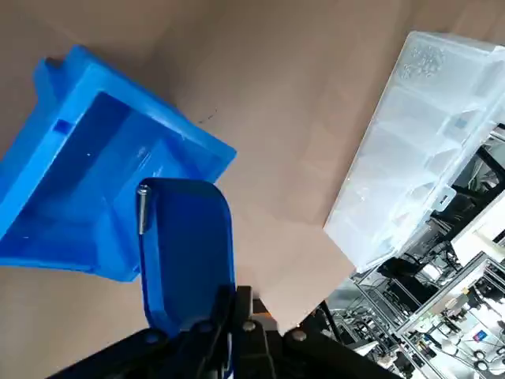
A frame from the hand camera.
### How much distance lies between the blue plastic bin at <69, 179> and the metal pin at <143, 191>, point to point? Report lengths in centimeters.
About 13.1 centimetres.

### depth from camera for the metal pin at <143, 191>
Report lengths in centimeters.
About 15.6 centimetres.

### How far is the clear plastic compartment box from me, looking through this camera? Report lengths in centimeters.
About 33.7 centimetres.

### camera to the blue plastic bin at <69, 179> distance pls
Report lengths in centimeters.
About 24.7 centimetres.

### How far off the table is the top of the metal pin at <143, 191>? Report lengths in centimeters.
About 12.3 centimetres.

